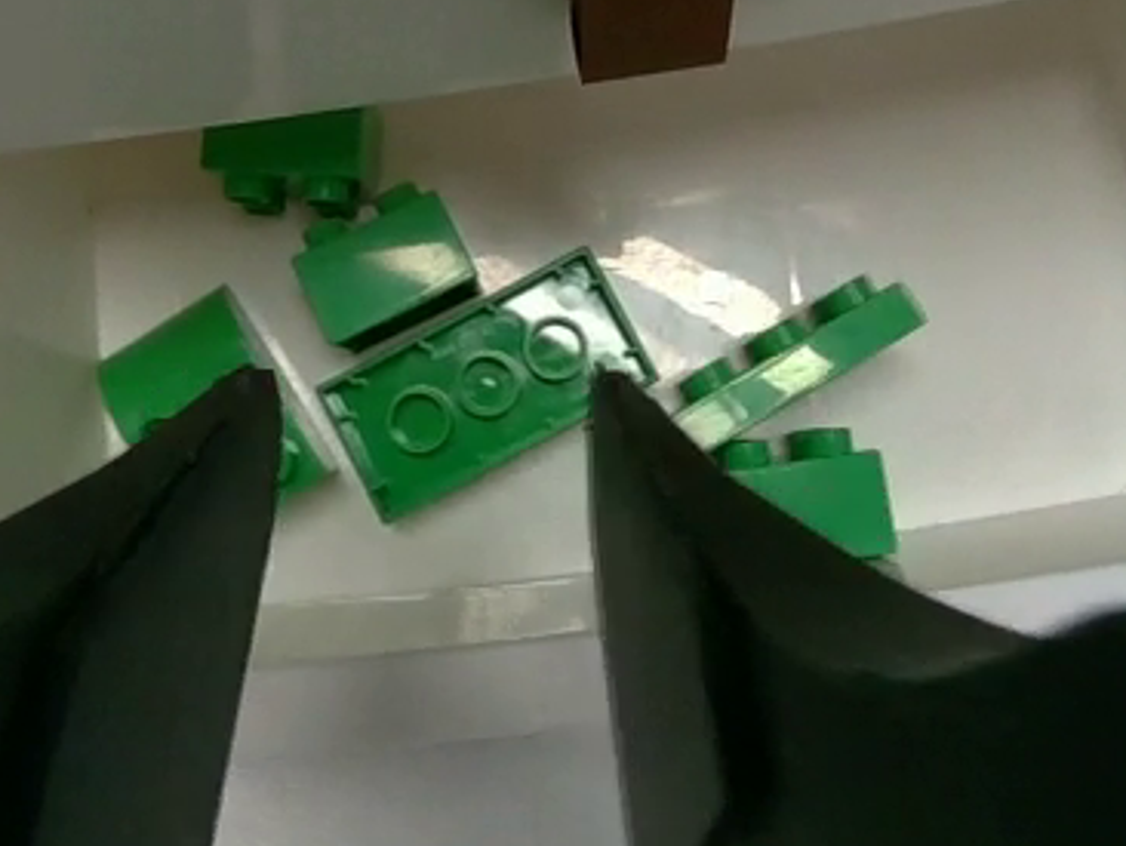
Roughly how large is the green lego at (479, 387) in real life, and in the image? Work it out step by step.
True size ≈ 6.4 cm
Edges: (352, 458), (621, 309)
Size in the image = √((621 − 352)² + (458 − 309)²) = 308 px
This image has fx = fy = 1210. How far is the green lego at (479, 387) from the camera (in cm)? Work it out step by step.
Depth = focal length × true size / size in the image = 1210 × 6.4 / 308 = 25.1 cm
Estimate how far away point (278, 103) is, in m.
0.20
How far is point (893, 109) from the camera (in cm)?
26.8
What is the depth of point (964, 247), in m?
0.26
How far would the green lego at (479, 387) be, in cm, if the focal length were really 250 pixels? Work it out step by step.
Depth = focal length × true size / size in the image = 250 × 6.4 / 308 = 5.2 cm
